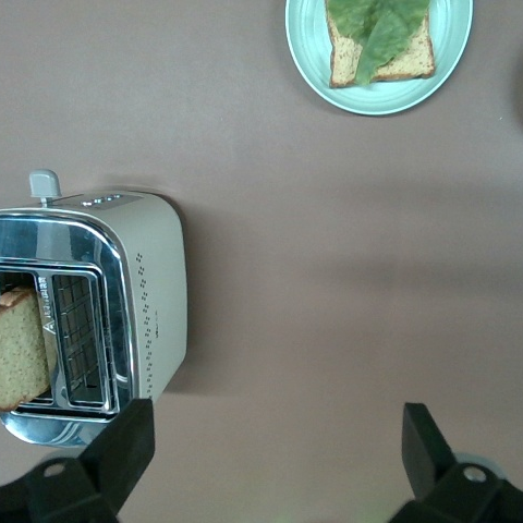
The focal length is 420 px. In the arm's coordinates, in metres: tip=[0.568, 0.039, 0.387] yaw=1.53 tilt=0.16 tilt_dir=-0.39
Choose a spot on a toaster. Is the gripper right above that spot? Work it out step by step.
Toaster: at (77, 304)
Spot straight below the gripper: (313, 243)
Offset right in the image ≈ -0.226 m
Offset up in the image ≈ -0.030 m
Image right, in the arm's axes = (cos(yaw), sin(yaw)) = (cos(1.53), sin(1.53)) = (0.041, 0.999)
Image up, in the arm's axes = (-sin(yaw), cos(yaw)) = (-0.999, 0.041)
Move = offset right × image right + offset up × image up = -0.226 × (0.041, 0.999) + (-0.030) × (-0.999, 0.041) = (0.021, -0.227) m
Goal = tip + move = (0.568, 0.039) + (0.021, -0.227) = (0.589, -0.188) m
Distance to move = √(0.021² + (-0.227)²) = 0.228 m
Lined up (within 0.02 m)? 0.228 ≥ 0.02, so no
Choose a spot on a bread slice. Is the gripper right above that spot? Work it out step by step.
Bread slice: at (4, 349)
Spot straight below the gripper: (313, 243)
Offset right in the image ≈ -0.272 m
Offset up in the image ≈ -0.057 m
Image right, in the arm's axes = (cos(yaw), sin(yaw)) = (cos(1.53), sin(1.53)) = (0.041, 0.999)
Image up, in the arm's axes = (-sin(yaw), cos(yaw)) = (-0.999, 0.041)
Move = offset right × image right + offset up × image up = -0.272 × (0.041, 0.999) + (-0.057) × (-0.999, 0.041) = (0.046, -0.274) m
Goal = tip + move = (0.568, 0.039) + (0.046, -0.274) = (0.614, -0.235) m
Distance to move = √(0.046² + (-0.274)²) = 0.278 m
Lined up (within 0.02 m)? 0.278 ≥ 0.02, so no
